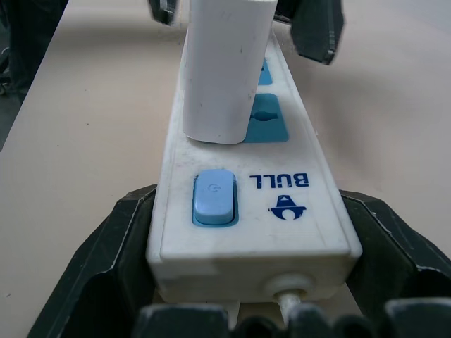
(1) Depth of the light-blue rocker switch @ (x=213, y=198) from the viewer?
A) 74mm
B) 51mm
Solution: A) 74mm
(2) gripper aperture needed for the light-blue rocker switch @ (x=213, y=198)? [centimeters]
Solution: 1.1cm
